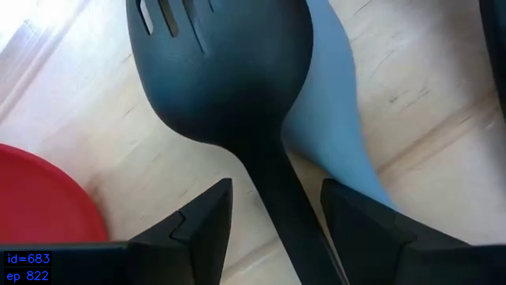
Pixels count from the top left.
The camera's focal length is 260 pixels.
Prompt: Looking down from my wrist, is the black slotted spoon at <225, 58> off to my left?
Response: yep

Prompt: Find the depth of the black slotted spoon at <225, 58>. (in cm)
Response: 8.9 centimetres

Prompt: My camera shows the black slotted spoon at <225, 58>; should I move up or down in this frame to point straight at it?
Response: up

